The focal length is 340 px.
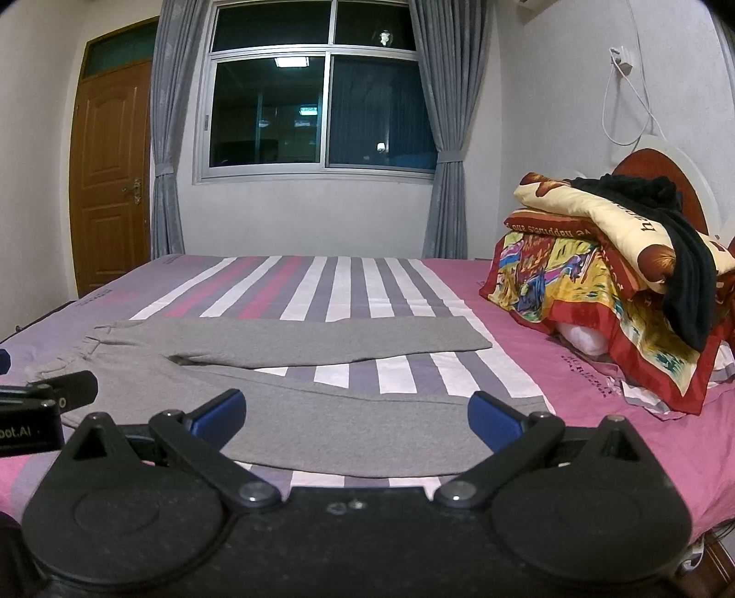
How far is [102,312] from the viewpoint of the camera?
0.733 m

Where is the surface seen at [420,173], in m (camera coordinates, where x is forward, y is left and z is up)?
(2.108, -0.387, 0.924)

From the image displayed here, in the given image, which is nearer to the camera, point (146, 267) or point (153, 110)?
point (146, 267)

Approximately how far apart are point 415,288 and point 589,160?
107.0cm

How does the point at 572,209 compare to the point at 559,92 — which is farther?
the point at 559,92

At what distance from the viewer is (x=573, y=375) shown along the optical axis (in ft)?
1.770

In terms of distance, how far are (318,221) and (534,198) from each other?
1555mm

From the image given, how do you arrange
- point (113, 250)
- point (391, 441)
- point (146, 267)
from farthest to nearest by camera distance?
point (113, 250) → point (146, 267) → point (391, 441)

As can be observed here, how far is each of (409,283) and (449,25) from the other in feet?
6.490

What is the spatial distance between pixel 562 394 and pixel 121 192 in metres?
2.636

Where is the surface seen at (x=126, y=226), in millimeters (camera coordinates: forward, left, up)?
(1931, 1664, 611)

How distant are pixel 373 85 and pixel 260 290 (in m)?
1.785

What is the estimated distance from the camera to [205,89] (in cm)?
177.4

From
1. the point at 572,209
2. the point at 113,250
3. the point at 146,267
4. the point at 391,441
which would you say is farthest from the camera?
the point at 113,250

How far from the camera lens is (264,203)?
2.072m

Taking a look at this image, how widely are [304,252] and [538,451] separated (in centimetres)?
220.5

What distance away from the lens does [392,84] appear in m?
1.923

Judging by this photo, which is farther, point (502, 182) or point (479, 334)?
point (502, 182)

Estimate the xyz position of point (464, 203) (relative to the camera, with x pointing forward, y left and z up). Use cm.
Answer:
(208.9, -67.0, 71.9)

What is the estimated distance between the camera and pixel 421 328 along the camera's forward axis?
721mm

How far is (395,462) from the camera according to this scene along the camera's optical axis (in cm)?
36.0

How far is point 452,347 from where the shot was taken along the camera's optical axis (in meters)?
0.637

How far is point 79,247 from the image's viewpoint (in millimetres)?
1918
